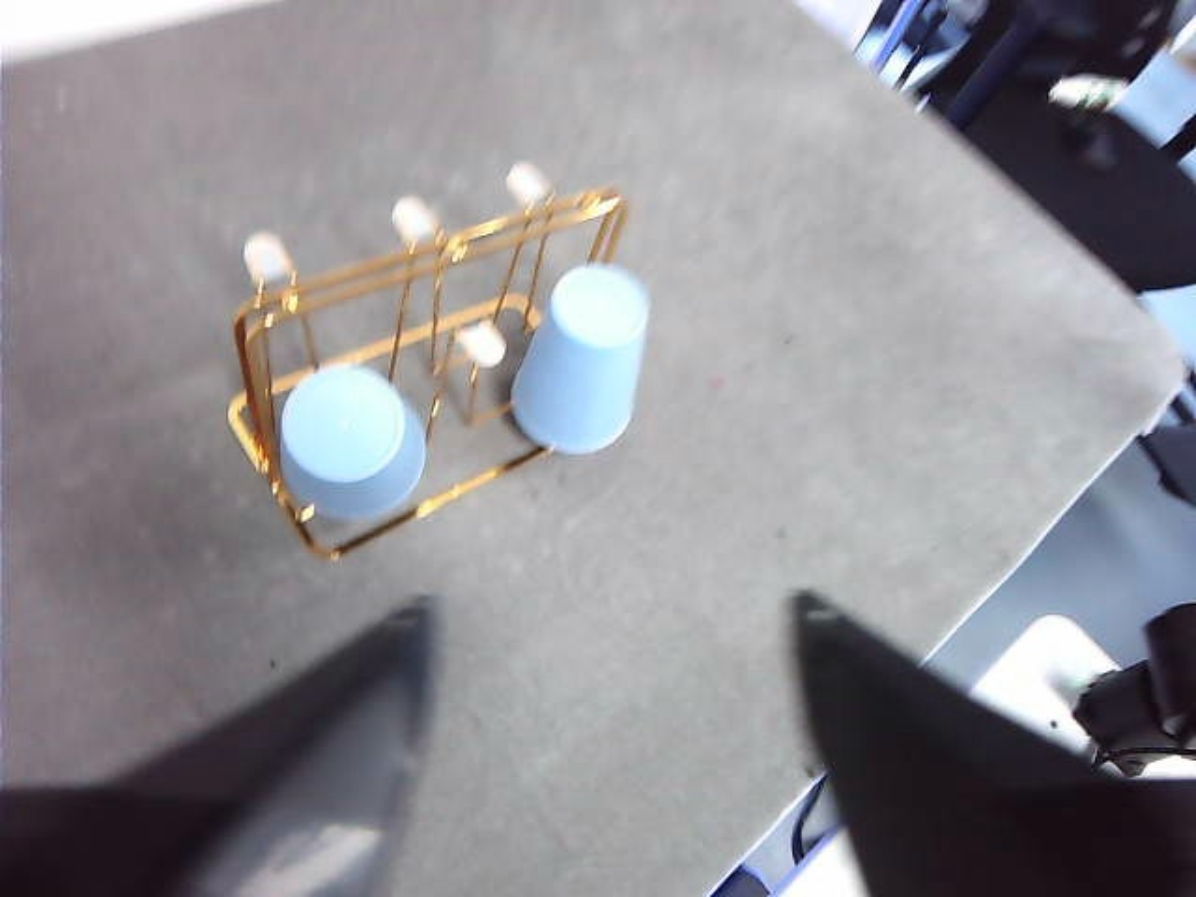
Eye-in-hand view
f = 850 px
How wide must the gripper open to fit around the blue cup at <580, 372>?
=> 0.068 metres
